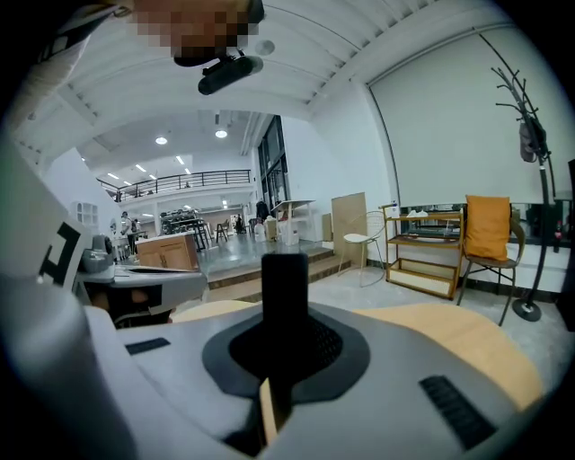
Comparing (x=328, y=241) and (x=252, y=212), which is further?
(x=252, y=212)

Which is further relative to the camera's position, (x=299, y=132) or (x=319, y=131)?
(x=299, y=132)

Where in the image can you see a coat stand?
[530,154]

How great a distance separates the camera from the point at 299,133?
100.76 inches

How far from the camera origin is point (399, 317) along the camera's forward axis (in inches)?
10.85

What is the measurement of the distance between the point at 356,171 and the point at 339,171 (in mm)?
313

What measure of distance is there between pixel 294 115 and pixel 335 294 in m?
2.864

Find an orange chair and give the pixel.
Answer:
(488,228)

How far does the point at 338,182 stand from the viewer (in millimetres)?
1963

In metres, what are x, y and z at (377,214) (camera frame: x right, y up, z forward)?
(1.070, 0.230, 1.476)

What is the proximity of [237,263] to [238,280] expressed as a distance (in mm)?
376

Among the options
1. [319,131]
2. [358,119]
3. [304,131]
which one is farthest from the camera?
[304,131]

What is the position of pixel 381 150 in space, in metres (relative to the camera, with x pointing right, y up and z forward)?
(1.063, 0.963, 1.257)

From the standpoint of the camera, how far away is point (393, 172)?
1.314 m

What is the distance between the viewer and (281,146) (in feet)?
12.976

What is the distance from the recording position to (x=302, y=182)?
2.827m

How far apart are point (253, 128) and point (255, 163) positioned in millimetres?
1503

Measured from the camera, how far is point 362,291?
1.131 meters

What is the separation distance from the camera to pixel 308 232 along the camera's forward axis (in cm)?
259.0
